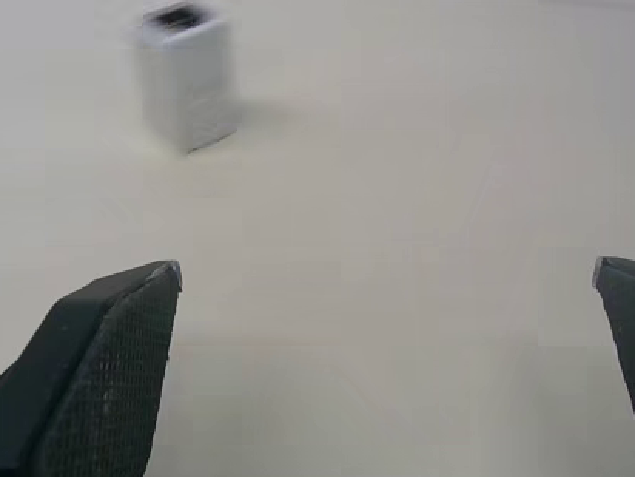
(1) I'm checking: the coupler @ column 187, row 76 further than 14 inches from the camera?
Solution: No
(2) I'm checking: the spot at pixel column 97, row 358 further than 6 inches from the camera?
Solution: No
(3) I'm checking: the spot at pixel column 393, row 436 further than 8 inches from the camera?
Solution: No
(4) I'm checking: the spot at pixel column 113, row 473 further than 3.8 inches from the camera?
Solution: No
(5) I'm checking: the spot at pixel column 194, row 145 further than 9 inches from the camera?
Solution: No
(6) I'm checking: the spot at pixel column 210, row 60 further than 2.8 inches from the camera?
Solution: Yes
